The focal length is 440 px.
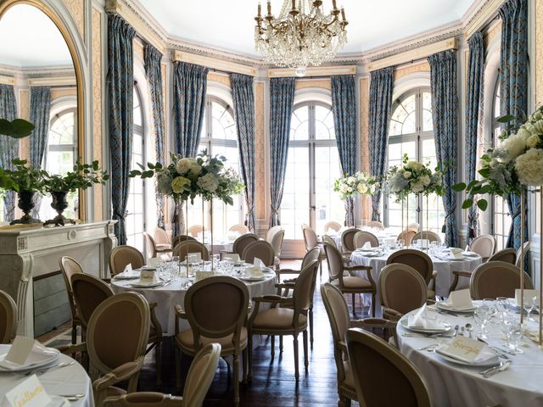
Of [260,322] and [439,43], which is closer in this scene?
[260,322]

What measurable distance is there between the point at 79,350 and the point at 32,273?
2.38m

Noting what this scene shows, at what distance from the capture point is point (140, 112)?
7973 mm

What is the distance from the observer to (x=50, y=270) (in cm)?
492

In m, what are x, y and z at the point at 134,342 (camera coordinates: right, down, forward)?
(-0.79, 0.80, 2.50)

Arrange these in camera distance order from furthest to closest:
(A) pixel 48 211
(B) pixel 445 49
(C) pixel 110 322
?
(B) pixel 445 49, (A) pixel 48 211, (C) pixel 110 322

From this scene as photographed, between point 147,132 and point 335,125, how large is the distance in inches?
166

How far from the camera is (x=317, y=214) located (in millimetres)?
10414

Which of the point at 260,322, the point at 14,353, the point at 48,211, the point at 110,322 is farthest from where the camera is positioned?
the point at 48,211

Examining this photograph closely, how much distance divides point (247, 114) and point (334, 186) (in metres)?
2.54

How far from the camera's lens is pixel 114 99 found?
6.23 metres

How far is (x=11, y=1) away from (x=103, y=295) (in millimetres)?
3212

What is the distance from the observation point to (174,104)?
28.6 ft

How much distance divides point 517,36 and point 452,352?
5.13 meters

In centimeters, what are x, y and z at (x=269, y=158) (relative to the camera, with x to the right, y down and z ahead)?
(-5, -105, 1012)

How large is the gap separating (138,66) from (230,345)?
571cm

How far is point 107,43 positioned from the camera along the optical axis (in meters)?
6.26

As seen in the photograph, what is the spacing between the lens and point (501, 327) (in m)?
2.30

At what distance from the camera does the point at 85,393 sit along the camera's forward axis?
177cm

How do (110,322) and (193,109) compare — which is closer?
(110,322)

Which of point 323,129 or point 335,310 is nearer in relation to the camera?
point 335,310

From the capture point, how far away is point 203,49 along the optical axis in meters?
9.04

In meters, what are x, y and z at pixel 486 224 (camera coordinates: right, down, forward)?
(3.66, 0.35, 7.41)
